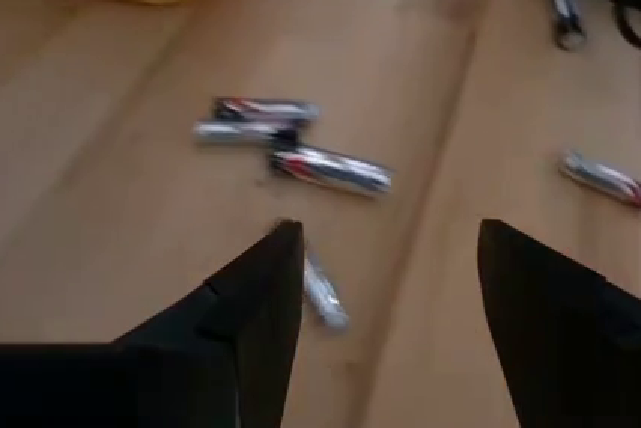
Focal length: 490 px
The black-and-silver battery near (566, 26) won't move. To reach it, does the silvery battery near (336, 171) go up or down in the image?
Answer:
up
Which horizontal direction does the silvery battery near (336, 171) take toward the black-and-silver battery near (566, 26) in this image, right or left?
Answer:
right
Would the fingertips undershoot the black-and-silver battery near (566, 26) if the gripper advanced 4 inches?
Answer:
yes
